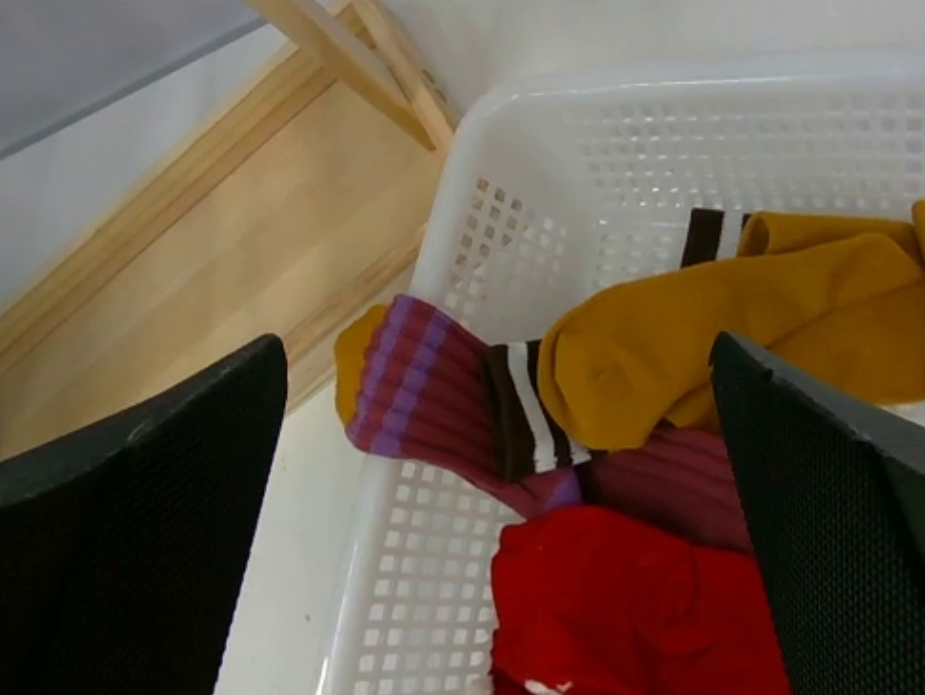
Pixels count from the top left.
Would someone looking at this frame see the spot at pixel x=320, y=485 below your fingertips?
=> yes
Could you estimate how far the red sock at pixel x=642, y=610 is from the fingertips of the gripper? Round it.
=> about 0.22 metres
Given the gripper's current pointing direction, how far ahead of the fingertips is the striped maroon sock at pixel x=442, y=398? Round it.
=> about 0.09 metres
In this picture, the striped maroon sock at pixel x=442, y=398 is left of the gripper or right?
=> left
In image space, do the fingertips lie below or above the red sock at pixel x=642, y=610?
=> above
